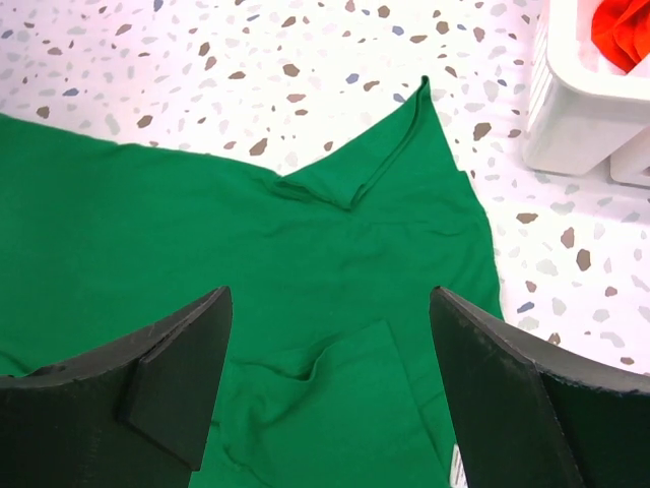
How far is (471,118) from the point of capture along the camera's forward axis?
0.41 m

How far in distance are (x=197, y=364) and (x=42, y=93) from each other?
522mm

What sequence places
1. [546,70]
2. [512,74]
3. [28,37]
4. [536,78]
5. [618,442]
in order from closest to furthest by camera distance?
[618,442], [546,70], [536,78], [512,74], [28,37]

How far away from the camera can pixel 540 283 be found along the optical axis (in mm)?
351

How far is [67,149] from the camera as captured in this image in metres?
0.44

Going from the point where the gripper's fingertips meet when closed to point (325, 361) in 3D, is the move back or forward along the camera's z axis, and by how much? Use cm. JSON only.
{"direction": "forward", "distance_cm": 19.1}

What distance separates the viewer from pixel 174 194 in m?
0.41

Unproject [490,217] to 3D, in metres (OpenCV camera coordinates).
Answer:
(0.147, -0.031, 0.373)

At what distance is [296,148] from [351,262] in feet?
0.45

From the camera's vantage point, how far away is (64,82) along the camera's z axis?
47.2 centimetres

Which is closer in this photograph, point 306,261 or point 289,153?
point 306,261

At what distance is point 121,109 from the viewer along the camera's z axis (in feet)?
1.48

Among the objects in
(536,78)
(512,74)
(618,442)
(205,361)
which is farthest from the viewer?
(512,74)

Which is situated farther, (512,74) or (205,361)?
(512,74)

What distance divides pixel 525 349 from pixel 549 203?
13.07 inches

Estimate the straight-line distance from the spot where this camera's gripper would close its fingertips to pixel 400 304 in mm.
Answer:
214

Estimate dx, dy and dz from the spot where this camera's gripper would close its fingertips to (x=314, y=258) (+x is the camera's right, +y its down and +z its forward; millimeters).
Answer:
(-16, -10, 223)

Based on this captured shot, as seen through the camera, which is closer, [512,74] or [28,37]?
[512,74]

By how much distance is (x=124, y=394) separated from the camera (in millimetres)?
73

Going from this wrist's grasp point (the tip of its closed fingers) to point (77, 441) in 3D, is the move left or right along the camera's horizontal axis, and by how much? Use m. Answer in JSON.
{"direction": "left", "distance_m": 0.038}

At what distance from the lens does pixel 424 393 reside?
12.94 inches

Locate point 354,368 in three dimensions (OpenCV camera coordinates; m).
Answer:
(0.018, 0.100, 0.338)

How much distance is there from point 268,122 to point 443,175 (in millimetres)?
192

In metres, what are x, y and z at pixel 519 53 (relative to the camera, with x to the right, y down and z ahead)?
(0.200, -0.211, 0.424)

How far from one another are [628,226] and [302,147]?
0.32 m

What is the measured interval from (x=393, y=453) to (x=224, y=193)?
0.28m

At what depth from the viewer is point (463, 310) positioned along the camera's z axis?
116 mm
